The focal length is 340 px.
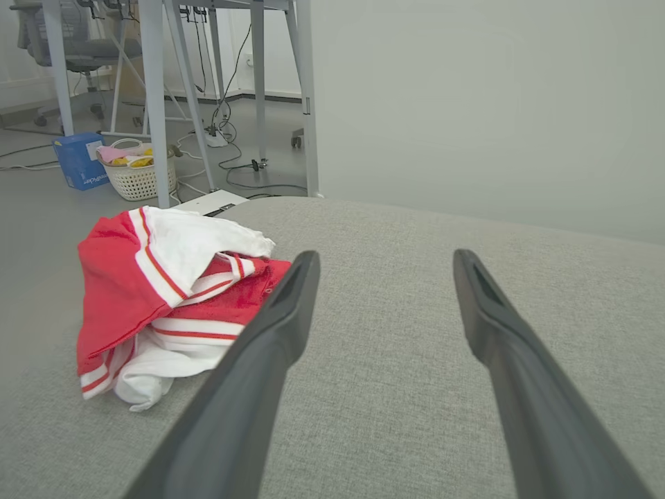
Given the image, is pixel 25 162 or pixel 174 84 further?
pixel 174 84

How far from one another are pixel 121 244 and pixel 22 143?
7.875 feet

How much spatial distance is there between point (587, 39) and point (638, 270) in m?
0.370

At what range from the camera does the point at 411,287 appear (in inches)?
12.32

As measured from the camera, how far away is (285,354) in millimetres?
80

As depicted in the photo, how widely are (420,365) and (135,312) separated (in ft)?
0.659

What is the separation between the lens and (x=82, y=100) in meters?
2.263

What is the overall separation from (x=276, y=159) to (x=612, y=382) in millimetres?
1731

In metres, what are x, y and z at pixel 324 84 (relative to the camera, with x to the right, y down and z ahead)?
(-0.015, -0.324, 0.657)

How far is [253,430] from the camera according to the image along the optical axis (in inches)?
2.54

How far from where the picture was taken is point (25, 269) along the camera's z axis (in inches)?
40.57

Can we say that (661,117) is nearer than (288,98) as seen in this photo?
Yes

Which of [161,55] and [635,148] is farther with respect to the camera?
[161,55]

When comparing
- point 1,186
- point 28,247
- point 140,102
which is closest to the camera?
point 28,247

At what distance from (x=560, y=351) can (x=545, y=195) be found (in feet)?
1.506

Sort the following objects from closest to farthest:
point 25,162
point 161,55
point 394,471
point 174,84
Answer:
1. point 394,471
2. point 161,55
3. point 25,162
4. point 174,84

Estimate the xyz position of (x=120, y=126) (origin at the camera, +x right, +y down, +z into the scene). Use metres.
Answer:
(-1.328, -0.776, 2.223)

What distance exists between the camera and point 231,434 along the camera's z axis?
0.198ft

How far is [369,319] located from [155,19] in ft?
3.296

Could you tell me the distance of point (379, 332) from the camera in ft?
0.891

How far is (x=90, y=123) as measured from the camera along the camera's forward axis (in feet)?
7.365

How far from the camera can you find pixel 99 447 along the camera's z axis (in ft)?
0.716

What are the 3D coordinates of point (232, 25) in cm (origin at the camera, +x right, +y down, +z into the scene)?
(-73.8, -166.2, 250.6)
